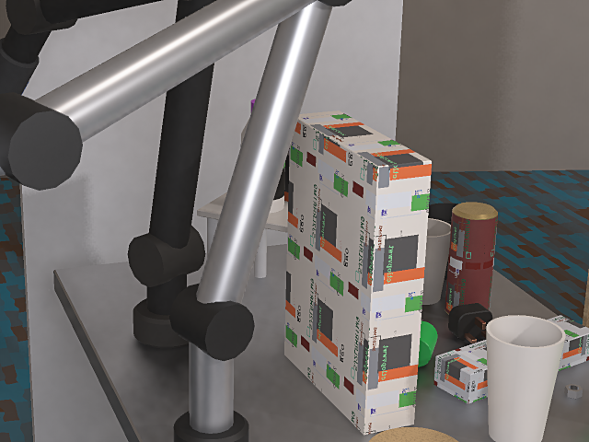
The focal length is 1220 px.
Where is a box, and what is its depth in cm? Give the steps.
Position in the image: (356, 267)
Endpoints: (343, 414), (363, 124)
Size in the image = sqrt((363 - 343)^2 + (414 - 124)^2) = 291 px
Actual size: about 29.1 cm
Depth = focal length * actual size / size in the image = 1220 * 29.1 / 291 = 122.0 cm
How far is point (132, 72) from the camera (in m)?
0.865
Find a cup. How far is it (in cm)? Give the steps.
Position in the image: (521, 376)
Endpoints: (488, 378), (555, 378)
Size in the image = 555 - 488 = 67 px
Actual size: about 6.3 cm
Depth = focal length * actual size / size in the image = 1220 * 6.3 / 67 = 114.7 cm
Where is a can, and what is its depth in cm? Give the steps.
Position in the image: (471, 255)
Endpoints: (468, 303), (475, 202)
Size in the image = sqrt((475 - 468)^2 + (303 - 202)^2) = 101 px
Actual size: about 11.8 cm
Depth = focal length * actual size / size in the image = 1220 * 11.8 / 101 = 142.5 cm
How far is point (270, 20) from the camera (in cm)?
98.3
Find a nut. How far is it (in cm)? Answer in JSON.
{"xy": [573, 390], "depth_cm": 127.0}
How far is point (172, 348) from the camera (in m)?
1.358
